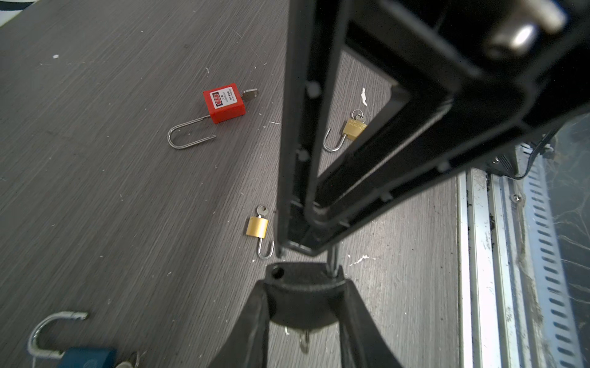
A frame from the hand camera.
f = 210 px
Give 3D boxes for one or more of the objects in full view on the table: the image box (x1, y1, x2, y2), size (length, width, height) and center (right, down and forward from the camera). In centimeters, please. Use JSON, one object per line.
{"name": "red padlock", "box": [167, 83, 258, 149], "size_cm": [12.5, 5.0, 2.2], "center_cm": [-11.3, -8.8, 27.8]}

